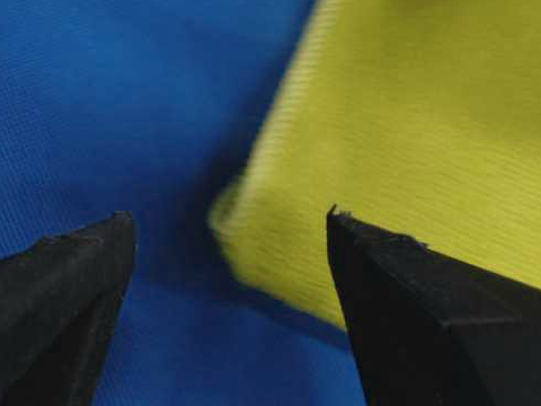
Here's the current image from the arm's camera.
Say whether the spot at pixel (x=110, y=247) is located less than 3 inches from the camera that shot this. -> nope
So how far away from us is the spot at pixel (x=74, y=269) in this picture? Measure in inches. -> 4.7 inches
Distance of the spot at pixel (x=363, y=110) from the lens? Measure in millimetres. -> 170 millimetres
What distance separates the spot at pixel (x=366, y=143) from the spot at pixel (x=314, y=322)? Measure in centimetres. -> 4.3 centimetres
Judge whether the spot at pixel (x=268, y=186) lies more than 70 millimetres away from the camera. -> yep
